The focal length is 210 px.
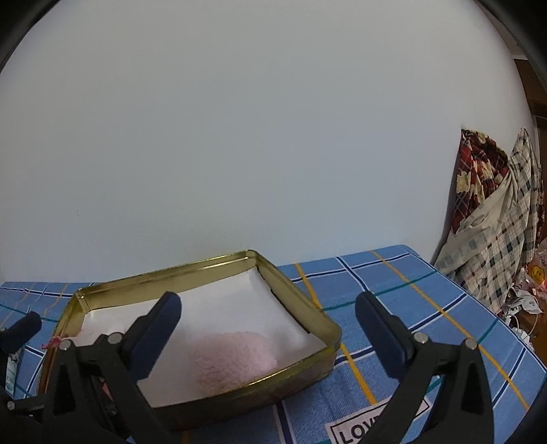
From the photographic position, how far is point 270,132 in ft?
0.884

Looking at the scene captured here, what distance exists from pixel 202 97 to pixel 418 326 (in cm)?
40.1

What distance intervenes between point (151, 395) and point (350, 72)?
1.580 feet

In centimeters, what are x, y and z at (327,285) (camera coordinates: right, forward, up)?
(8.5, 28.4, -7.3)

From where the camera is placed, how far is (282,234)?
326 millimetres

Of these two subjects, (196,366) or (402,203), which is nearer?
(196,366)

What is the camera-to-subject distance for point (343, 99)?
26.3 centimetres

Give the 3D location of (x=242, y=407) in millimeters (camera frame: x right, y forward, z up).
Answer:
(-17, 110, -124)

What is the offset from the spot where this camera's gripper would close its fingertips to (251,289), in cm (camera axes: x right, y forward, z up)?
(-2.1, 13.8, -3.6)

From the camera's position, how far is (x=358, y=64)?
9.45 inches

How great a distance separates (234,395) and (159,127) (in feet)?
1.027

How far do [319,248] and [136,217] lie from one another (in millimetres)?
299

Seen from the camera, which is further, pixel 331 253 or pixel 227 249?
pixel 331 253

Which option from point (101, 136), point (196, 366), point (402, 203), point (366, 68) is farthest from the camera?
point (402, 203)

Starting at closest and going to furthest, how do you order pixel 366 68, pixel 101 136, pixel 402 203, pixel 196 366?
1. pixel 196 366
2. pixel 101 136
3. pixel 366 68
4. pixel 402 203

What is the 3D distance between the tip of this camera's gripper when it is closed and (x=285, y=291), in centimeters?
10.3

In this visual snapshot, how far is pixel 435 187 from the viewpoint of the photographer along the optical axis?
1.166ft

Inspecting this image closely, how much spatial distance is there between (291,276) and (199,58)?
0.356m

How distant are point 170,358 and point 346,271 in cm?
27.3

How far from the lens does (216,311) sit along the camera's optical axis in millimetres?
232

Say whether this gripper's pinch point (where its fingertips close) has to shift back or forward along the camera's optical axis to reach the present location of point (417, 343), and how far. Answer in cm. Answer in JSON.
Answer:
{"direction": "back", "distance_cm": 7.4}

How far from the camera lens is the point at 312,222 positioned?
1.080ft

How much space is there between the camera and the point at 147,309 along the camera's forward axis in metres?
0.230

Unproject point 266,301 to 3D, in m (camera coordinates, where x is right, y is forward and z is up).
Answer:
(0.000, 0.246, -0.082)

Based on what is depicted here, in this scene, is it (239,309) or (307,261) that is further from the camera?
(307,261)

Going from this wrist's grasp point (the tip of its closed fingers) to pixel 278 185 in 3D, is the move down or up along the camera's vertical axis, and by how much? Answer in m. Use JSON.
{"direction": "up", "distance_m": 0.105}

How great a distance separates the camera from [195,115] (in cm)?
24.3
